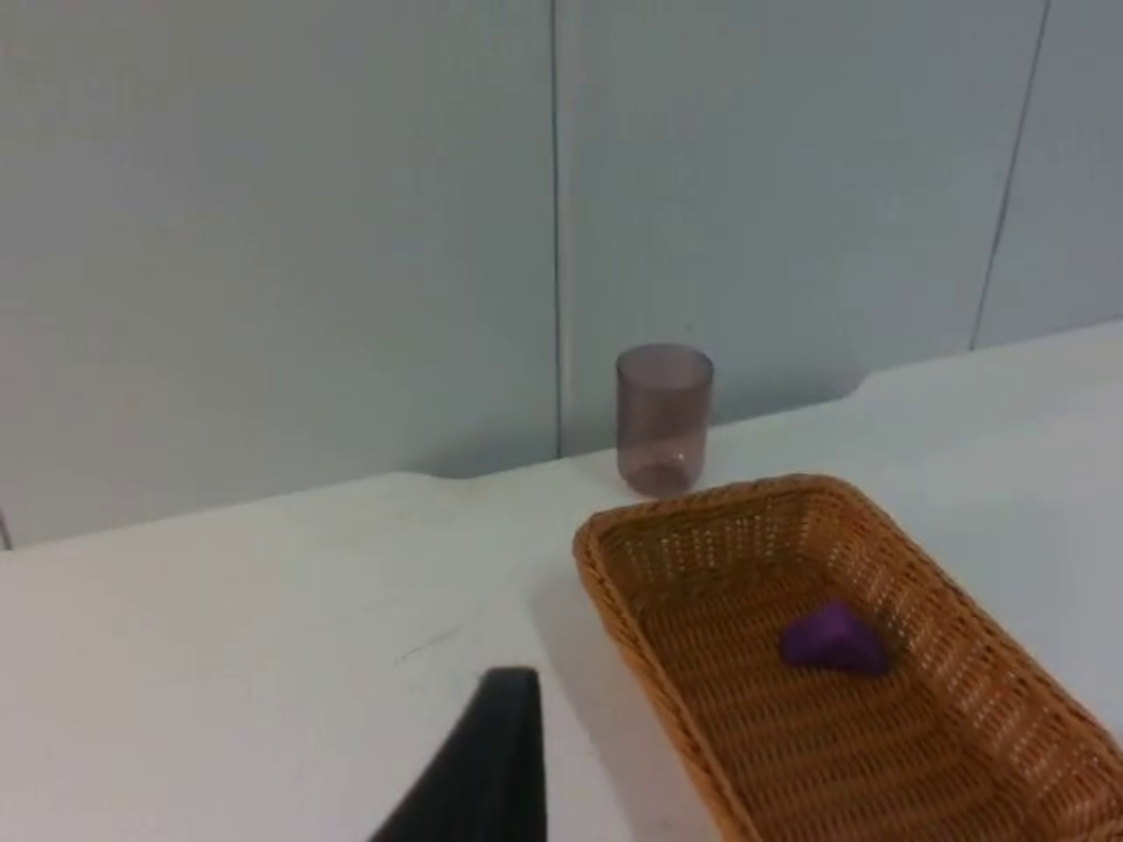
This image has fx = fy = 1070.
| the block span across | 1.6 inches |
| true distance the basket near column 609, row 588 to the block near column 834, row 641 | 5.2 inches |
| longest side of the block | 2.2 inches |
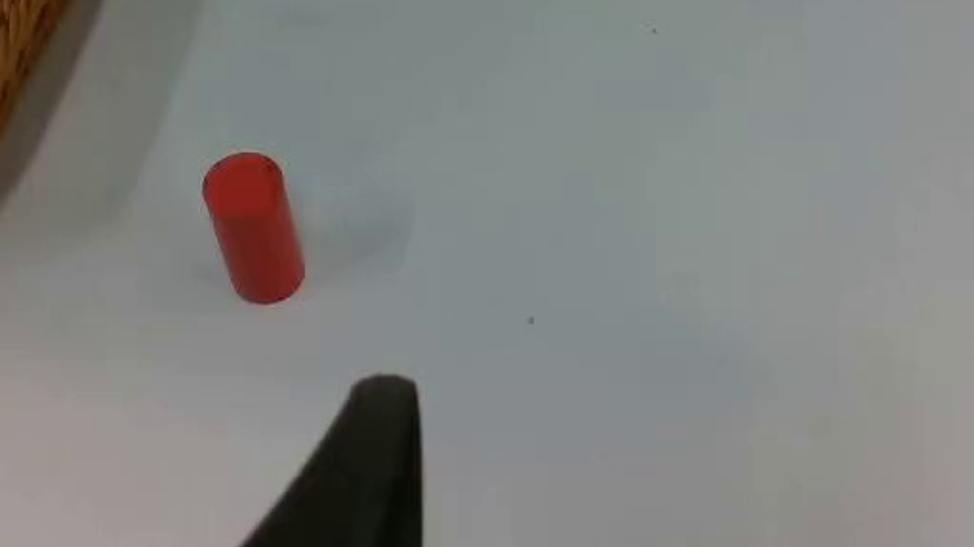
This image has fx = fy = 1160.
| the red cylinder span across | 1.1 inches |
